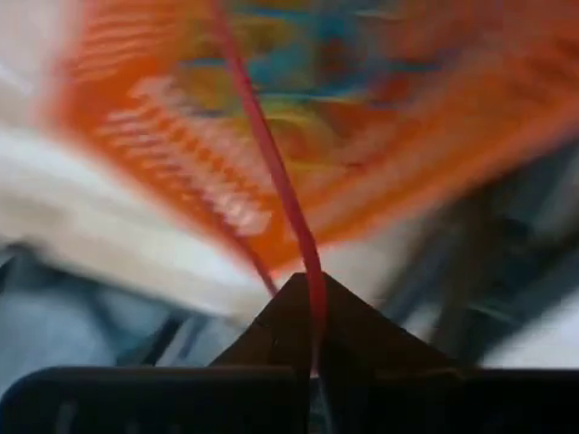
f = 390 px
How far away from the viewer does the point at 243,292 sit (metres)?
about 0.301 m
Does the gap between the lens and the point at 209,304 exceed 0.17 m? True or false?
true
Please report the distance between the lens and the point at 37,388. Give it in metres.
about 0.035 m
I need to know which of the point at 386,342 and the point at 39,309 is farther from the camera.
the point at 39,309
